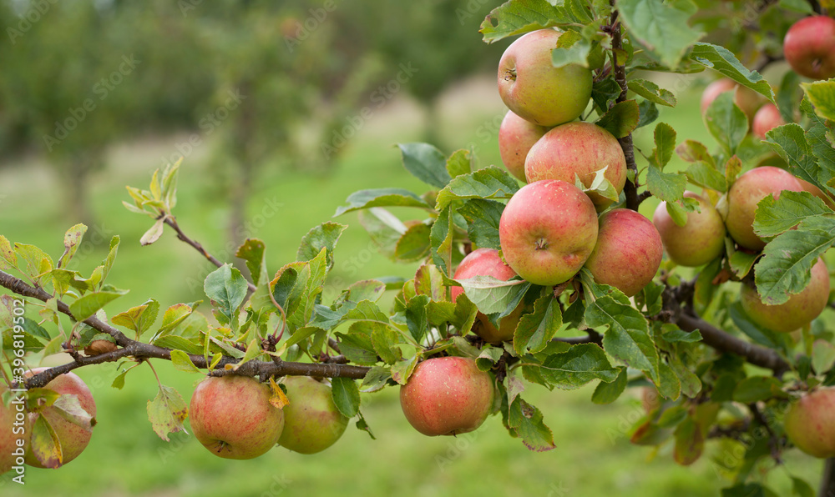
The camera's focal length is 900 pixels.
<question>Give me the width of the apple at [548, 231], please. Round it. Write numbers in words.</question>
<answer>seven centimetres</answer>
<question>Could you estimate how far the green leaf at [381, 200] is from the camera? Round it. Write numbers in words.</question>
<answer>sixty-eight centimetres</answer>
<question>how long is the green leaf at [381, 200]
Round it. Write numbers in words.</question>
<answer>seven centimetres</answer>
